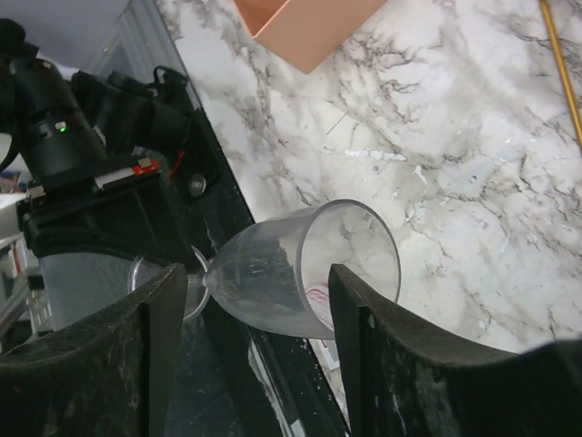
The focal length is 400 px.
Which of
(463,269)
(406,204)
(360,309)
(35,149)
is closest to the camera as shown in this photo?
(360,309)

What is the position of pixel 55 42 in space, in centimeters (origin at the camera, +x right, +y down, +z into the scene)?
(-39.9, -29.7, 64.4)

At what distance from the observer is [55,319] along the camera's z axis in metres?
0.704

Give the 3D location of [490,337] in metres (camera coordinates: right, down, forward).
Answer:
(0.150, 0.090, 0.302)

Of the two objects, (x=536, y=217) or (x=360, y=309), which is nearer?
(x=360, y=309)

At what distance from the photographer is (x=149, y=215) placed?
1.002 feet

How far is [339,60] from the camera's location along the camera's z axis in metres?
0.400

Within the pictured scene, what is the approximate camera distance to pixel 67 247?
284mm

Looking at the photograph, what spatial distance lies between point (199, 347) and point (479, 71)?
41.2 cm

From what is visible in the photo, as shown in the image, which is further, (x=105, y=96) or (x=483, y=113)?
(x=105, y=96)

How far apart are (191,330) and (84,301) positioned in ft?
0.909

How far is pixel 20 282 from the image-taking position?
29.21 inches

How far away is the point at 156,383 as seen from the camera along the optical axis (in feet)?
0.346

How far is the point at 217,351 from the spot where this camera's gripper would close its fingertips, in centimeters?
34.7

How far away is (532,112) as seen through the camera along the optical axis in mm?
300

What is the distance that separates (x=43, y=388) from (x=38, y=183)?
0.787 ft

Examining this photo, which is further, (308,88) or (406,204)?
(308,88)

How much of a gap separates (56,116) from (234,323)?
27.8 centimetres

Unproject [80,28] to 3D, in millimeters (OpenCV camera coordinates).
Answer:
(-355, -319, 644)

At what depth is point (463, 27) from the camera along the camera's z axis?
1.094 feet

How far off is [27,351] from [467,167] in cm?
32.3

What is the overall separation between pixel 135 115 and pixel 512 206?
0.372 metres

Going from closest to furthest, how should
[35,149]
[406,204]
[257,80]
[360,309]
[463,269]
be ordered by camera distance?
1. [360,309]
2. [35,149]
3. [463,269]
4. [406,204]
5. [257,80]

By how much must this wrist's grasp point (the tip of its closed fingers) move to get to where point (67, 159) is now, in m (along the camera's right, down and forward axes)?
(-0.149, -0.062, 0.128)

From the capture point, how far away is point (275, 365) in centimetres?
41.1

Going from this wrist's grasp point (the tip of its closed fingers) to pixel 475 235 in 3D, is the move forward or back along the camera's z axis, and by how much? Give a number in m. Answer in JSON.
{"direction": "forward", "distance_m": 0.166}

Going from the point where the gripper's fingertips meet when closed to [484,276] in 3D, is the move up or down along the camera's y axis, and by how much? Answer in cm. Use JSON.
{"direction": "down", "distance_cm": 2.5}
